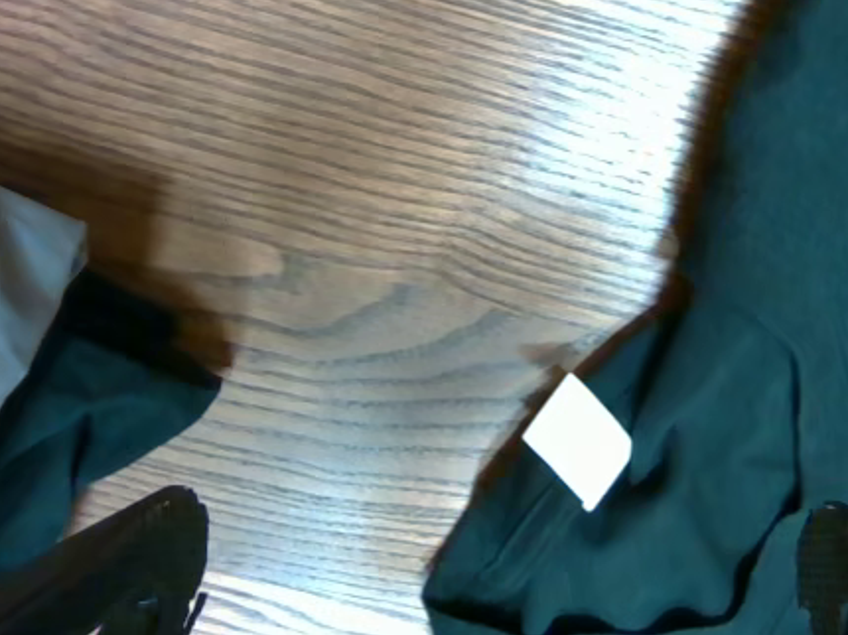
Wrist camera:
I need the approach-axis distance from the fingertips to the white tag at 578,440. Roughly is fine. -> 0.10 metres
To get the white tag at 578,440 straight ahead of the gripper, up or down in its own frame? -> Down
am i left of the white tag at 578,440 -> Yes
